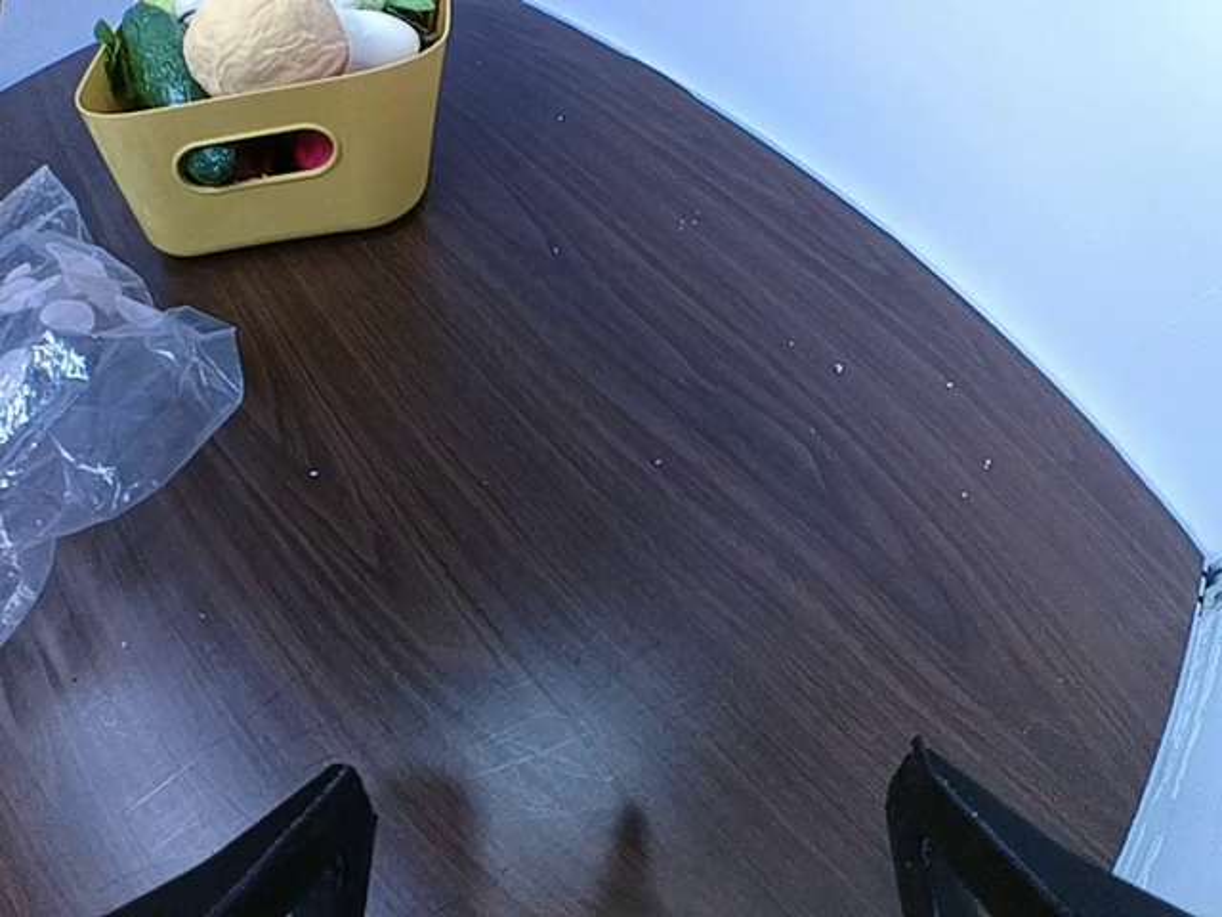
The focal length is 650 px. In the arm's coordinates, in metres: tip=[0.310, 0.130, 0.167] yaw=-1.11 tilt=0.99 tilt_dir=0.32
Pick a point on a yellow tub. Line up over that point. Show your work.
Yellow tub: pixel (375, 113)
Where the gripper would land: (546, 811)
Error right in the image: about -0.109 m
Error up in the image: about 0.281 m
Image right, in the arm's axes = (cos(yaw), sin(yaw)) = (cos(-1.11), sin(-1.11)) = (0.445, -0.896)
Image up, in the arm's axes = (-sin(yaw), cos(yaw)) = (0.896, 0.445)
Move = error right * image right + error up * image up = -0.109 * (0.445, -0.896) + 0.281 * (0.896, 0.445) = (0.203, 0.223) m
Goal = tip + move = (0.310, 0.130) + (0.203, 0.223) = (0.513, 0.353) m
Length of the move = sqrt(0.203^2 + 0.223^2) = 0.302 m
Lined up before the move (within 0.02 m)? 0.302 >= 0.02, so no
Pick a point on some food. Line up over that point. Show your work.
Food: pixel (249, 46)
Where the gripper would land: (546, 811)
Error right in the image: about -0.161 m
Error up in the image: about 0.258 m
Image right, in the arm's axes = (cos(yaw), sin(yaw)) = (cos(-1.11), sin(-1.11)) = (0.445, -0.896)
Image up, in the arm's axes = (-sin(yaw), cos(yaw)) = (0.896, 0.445)
Move = error right * image right + error up * image up = -0.161 * (0.445, -0.896) + 0.258 * (0.896, 0.445) = (0.160, 0.259) m
Goal = tip + move = (0.310, 0.130) + (0.160, 0.259) = (0.470, 0.389) m
Length of the move = sqrt(0.160^2 + 0.259^2) = 0.304 m
Lined up before the move (within 0.02 m)? 0.304 >= 0.02, so no
